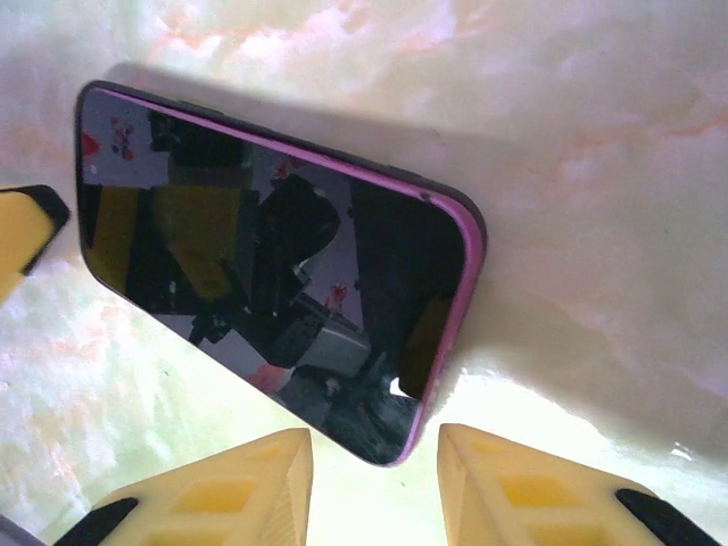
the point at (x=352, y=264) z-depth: 10.6 cm.
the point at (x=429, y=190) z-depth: 9.4 cm.
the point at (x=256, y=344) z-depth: 13.1 cm.
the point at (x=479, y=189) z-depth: 10.3 cm.
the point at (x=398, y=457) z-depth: 11.5 cm.
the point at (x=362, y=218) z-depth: 10.1 cm.
